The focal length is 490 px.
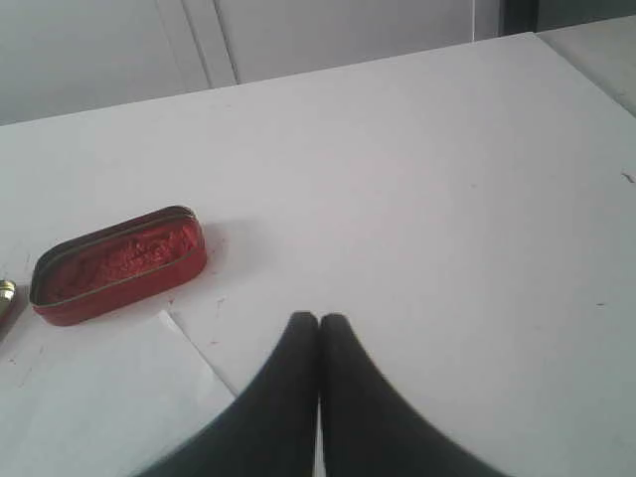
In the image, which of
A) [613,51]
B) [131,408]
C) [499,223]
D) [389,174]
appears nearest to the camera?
[131,408]

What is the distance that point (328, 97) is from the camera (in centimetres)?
63.0

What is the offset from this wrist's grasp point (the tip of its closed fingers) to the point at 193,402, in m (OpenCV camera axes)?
(-0.075, 0.083, 0.185)

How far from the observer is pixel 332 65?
85.6cm

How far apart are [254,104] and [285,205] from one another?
242 mm

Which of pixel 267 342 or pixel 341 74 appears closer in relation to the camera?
pixel 267 342

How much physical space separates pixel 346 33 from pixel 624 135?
1.617ft

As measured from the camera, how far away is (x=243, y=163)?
20.96 inches

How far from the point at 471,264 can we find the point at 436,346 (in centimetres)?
7.8

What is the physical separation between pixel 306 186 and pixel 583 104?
0.984ft

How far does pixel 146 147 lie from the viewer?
0.600 metres

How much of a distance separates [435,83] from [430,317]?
1.225 ft

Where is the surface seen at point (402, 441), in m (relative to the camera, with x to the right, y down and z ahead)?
(0.011, 0.029, 0.063)

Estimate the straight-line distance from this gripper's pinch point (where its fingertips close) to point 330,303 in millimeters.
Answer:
234

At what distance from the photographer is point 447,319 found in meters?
0.324

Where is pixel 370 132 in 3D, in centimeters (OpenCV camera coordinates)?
(5.9, -9.3, 54.0)

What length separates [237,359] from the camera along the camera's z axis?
32.7 cm

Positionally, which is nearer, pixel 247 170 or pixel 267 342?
pixel 267 342

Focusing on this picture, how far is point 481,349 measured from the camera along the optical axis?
0.990 ft

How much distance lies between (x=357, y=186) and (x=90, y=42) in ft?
1.996

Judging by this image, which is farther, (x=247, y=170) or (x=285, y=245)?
(x=247, y=170)

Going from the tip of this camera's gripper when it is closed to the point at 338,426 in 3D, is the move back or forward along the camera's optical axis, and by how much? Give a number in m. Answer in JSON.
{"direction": "back", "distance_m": 0.050}

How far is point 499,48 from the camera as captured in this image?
66.7 centimetres

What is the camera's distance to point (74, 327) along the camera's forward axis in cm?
37.8

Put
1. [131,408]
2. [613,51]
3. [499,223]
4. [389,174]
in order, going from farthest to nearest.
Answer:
[613,51] > [389,174] > [499,223] > [131,408]

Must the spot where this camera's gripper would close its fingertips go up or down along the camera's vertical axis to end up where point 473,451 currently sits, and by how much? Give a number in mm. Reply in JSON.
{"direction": "down", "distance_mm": 89}

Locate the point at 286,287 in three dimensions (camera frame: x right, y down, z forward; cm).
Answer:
(-2.3, 5.4, 37.2)
